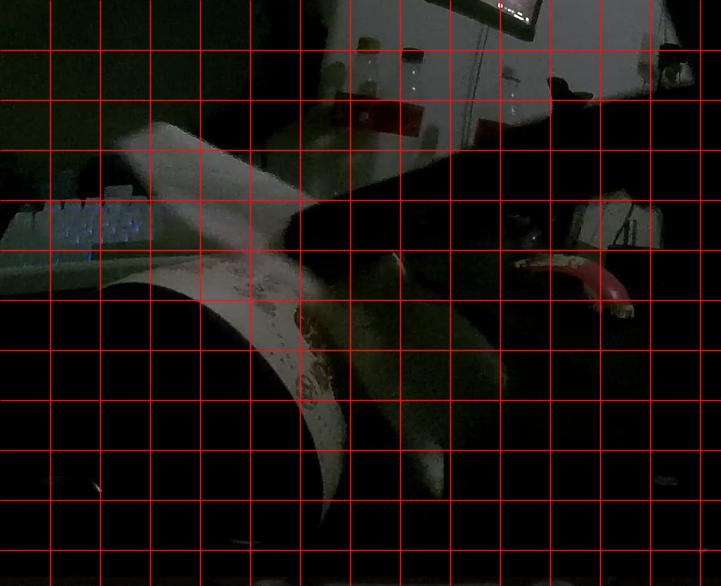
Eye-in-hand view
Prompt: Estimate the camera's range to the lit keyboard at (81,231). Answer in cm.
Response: Depth: 29.7 cm.

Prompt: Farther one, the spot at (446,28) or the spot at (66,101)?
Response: That would be the spot at (446,28).

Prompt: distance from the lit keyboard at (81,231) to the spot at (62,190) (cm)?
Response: Roughly 16.0 cm.

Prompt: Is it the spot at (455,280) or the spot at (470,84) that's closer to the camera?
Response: Should be the spot at (455,280).

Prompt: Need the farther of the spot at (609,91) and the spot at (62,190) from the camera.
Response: That's the spot at (609,91).

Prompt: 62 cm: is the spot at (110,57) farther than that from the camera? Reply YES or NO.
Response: NO

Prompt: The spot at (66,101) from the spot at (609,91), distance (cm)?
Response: My estimate is 85.8 cm.

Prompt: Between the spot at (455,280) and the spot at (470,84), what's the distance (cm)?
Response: Just about 38.5 cm.

